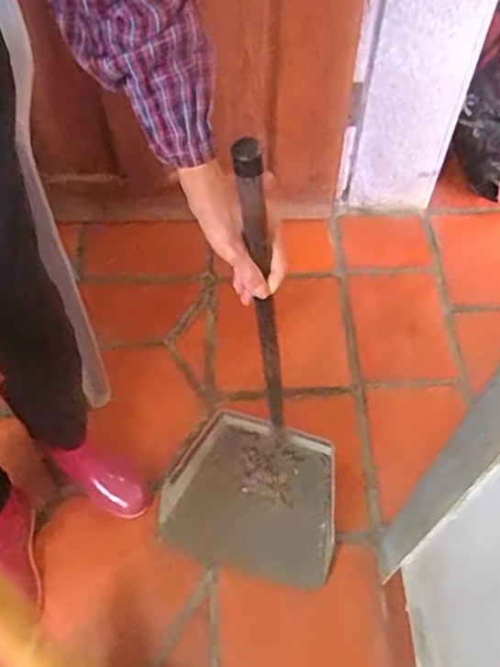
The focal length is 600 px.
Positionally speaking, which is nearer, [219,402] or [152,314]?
[219,402]

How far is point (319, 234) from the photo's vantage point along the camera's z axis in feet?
3.922

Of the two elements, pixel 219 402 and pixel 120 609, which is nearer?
pixel 120 609

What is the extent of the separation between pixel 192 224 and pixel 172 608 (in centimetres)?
70.5

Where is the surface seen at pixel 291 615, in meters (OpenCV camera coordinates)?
(0.065, 0.449, 0.922)

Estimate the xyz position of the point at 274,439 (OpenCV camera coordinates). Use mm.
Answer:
(40, 173, 958)

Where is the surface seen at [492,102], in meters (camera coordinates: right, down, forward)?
(0.441, -0.419, 1.107)

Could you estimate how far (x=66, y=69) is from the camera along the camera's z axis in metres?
1.137

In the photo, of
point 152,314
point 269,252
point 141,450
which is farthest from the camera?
point 152,314

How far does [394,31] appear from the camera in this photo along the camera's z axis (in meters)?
0.973

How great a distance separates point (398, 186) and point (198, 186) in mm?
767

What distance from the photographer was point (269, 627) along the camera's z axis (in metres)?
0.926

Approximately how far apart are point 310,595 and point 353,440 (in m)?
0.255

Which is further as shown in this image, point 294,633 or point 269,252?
point 294,633

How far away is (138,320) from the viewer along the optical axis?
114.9 centimetres

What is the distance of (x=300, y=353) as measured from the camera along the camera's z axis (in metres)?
1.107

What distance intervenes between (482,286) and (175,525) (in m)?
0.869

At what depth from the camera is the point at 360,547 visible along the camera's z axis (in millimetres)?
902

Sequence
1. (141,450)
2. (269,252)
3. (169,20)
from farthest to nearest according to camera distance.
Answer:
(141,450), (269,252), (169,20)

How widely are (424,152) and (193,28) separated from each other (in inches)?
31.38

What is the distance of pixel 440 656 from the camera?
2.017ft

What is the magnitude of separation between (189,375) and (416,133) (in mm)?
604

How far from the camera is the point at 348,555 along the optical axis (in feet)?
2.983
